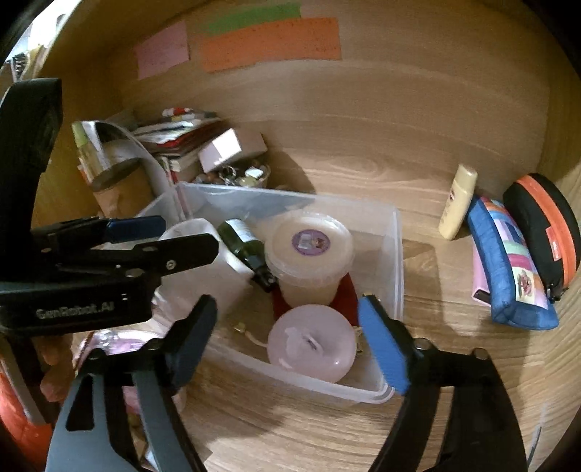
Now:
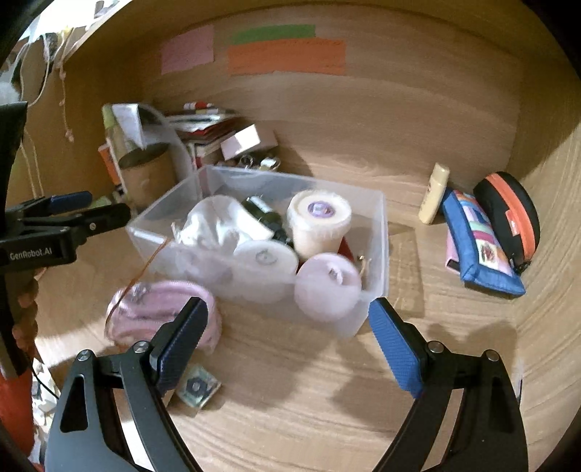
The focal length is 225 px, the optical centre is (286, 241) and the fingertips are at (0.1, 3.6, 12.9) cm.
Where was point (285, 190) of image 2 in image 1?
[274, 207]
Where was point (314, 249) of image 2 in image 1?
[300, 298]
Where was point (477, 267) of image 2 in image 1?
[513, 306]
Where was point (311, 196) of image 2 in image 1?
[297, 223]
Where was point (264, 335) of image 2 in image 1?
[240, 402]
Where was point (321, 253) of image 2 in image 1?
[307, 305]
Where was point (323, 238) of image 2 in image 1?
[311, 286]
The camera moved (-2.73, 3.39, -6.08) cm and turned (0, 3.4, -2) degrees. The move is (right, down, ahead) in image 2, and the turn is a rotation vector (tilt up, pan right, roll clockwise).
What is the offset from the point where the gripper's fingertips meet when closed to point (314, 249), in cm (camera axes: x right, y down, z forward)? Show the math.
In image 1: (300, 298)
Lens distortion: small
Corrected for the turn = (300, 298) rotated by (0, -3.4, 2) degrees = (285, 298)
Parallax in y = 298 - 249 = 49 px
Pixels from centre = 298 - 241 = 57 px
Depth = (focal length × move down - pixels from centre × move ahead) / parallax = (225 × 3.39 - 57 × (-6.08)) / 49 = (762.75 - (-346.56)) / 49 = 1109.31 / 49 = 22.6 cm
Right of the camera = (x - centre x) × depth / focal length = (314 - 286) × 22.6 / 225 = 2.8 cm
Down from the camera = (y - centre y) × depth / focal length = (249 - 241) × 22.6 / 225 = 0.8 cm
Offset = (right, down, depth) - fingertips = (2.8, 0.8, 22.6) - (0.1, 3.6, 12.9) = (2.7, -2.8, 9.7) cm
Between the fingers? no
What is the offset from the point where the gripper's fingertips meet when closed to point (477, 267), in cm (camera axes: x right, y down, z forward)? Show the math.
In image 1: (513, 306)
Lens distortion: too large to triangulate
Estimated depth ≈ 18.2 cm
Right of the camera ≈ 21.3 cm
Down from the camera ≈ 2.9 cm
Offset = (right, down, depth) - fingertips = (21.3, 2.9, 18.2) - (0.1, 3.6, 12.9) = (21.2, -0.7, 5.3) cm
Between the fingers? no
